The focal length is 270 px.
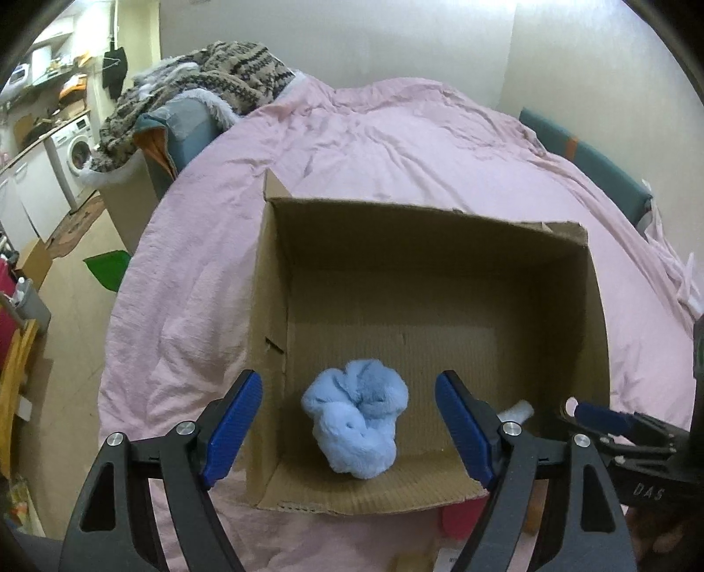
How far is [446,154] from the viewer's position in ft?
2.321

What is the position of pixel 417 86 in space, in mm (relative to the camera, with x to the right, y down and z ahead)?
(353, -1095, 1040)

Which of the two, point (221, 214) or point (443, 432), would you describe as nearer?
point (443, 432)

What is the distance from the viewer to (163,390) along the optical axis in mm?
218

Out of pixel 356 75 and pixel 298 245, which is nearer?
pixel 298 245

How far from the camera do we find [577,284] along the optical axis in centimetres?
19.5

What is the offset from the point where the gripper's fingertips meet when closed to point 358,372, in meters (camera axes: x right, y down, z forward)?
(0.007, 0.018, 0.061)

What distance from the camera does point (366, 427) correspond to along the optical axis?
0.169 meters

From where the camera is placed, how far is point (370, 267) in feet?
0.821

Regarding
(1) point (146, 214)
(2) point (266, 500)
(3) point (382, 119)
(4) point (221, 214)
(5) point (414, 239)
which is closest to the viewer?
(2) point (266, 500)

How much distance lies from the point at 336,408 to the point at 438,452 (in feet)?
0.394

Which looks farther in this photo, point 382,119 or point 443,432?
point 382,119

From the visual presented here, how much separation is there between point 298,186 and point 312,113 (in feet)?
1.937

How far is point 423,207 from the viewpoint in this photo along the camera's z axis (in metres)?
0.164

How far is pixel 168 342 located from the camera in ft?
0.794

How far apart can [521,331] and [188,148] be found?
577 mm

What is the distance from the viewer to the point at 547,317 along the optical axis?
0.240 metres

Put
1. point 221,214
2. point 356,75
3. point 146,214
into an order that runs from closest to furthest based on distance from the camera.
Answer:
point 221,214 < point 146,214 < point 356,75

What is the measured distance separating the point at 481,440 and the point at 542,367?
0.249 metres

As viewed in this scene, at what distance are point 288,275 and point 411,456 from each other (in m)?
0.196

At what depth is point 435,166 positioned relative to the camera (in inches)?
23.65

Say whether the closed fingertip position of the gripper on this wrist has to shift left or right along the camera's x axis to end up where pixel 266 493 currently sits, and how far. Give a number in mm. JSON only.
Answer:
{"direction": "left", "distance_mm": 48}

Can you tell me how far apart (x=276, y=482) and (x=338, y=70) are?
5.591ft

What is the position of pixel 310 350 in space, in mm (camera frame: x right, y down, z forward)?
(-34, 45, 235)

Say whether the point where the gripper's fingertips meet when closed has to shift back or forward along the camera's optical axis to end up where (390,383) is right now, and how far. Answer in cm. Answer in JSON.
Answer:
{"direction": "forward", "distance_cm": 5.3}

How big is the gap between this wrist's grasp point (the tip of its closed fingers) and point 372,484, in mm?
93

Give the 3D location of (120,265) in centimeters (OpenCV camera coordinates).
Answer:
(-85.5, -12.9, 74.1)
